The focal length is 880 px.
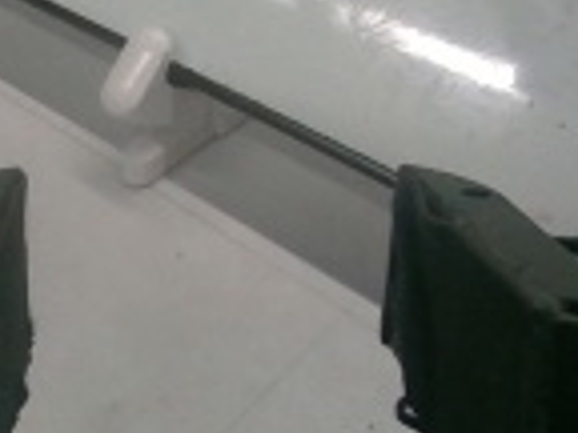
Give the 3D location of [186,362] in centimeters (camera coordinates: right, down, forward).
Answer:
(-2.2, 3.1, 18.4)

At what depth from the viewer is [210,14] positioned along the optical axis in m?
0.201

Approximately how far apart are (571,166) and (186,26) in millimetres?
90

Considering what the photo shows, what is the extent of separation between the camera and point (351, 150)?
18.2cm

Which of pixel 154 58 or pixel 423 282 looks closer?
pixel 423 282

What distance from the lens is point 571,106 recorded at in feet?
0.545

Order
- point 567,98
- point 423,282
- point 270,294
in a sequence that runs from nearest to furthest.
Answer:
1. point 423,282
2. point 567,98
3. point 270,294

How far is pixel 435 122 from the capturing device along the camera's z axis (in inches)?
6.94

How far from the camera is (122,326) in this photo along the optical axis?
0.190 meters

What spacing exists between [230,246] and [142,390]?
42 millimetres

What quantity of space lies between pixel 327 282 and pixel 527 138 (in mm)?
54

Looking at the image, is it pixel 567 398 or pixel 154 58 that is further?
pixel 154 58

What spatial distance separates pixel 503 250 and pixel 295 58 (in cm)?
11.1

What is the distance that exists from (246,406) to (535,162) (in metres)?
0.072

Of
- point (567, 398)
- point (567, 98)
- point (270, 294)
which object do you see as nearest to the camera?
point (567, 398)

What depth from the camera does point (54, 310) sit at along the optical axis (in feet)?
0.634

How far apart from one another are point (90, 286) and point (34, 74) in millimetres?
86

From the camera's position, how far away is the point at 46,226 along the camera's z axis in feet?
0.692

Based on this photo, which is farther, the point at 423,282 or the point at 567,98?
the point at 567,98

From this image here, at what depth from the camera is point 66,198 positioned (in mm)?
217

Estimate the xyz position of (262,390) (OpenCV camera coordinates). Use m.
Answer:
(-0.006, 0.035, 0.180)

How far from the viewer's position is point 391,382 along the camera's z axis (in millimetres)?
181

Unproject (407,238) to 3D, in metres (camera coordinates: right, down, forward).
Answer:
(0.013, 0.002, 0.102)
